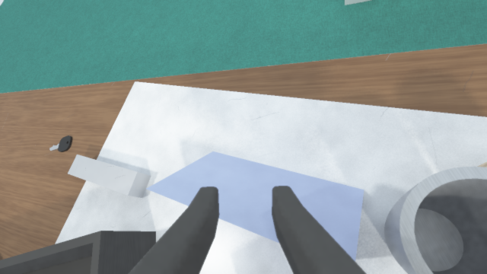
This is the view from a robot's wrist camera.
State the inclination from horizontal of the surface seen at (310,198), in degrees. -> 52°.
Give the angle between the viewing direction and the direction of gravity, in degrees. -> 31°.
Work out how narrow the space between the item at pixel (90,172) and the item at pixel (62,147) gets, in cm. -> 5.6 centimeters.
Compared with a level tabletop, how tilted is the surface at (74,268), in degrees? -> 0°.
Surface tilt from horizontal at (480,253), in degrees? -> 84°.
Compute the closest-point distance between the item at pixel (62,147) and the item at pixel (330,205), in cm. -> 22.8 centimeters.
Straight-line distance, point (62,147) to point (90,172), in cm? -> 10.9 centimeters.
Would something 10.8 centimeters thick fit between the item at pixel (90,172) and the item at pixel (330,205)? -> No.
